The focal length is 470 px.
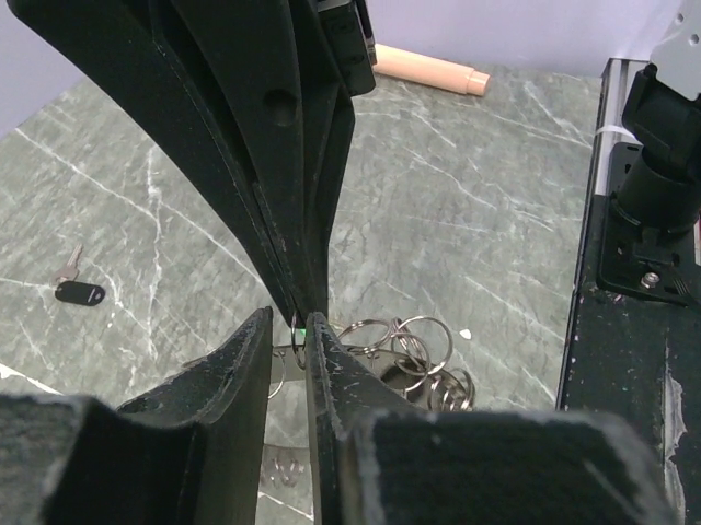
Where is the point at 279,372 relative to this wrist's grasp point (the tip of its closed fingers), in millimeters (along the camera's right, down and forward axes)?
(-36, 68, 221)

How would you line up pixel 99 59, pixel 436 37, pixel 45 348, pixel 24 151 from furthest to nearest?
1. pixel 436 37
2. pixel 24 151
3. pixel 45 348
4. pixel 99 59

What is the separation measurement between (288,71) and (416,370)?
299 millimetres

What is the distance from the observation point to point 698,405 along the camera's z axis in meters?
0.346

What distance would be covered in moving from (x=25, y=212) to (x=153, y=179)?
0.146 m

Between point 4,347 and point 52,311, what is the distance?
0.158 ft

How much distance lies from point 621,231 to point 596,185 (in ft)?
0.235

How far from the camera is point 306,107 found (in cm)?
14.4

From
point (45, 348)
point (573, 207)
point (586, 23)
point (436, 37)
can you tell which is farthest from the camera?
point (436, 37)

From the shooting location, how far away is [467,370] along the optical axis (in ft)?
1.216

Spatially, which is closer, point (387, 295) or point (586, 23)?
point (387, 295)

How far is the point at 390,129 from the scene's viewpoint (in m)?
0.568

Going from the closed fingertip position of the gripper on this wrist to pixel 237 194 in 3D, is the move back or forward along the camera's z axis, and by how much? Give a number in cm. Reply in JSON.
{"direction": "back", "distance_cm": 2.1}

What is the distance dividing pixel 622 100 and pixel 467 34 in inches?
8.74

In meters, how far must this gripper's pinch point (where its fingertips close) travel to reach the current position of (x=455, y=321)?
0.273

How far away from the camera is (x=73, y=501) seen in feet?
0.100

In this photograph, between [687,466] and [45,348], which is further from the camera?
[45,348]

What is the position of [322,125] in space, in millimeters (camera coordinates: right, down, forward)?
(-9, -42, 144)

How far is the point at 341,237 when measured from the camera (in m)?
0.461

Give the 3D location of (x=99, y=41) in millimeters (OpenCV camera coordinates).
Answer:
(-52, -46, 93)

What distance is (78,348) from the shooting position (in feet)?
1.270

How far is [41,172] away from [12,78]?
16.3cm

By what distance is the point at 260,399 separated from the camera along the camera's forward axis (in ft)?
0.362

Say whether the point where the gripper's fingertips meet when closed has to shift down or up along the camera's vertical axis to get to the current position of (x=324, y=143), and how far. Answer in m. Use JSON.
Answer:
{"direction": "up", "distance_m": 0.055}

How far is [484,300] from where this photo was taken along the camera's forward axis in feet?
1.351

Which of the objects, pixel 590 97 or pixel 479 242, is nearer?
pixel 479 242

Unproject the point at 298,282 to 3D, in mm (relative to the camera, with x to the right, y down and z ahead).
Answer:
(-16, 6, 145)
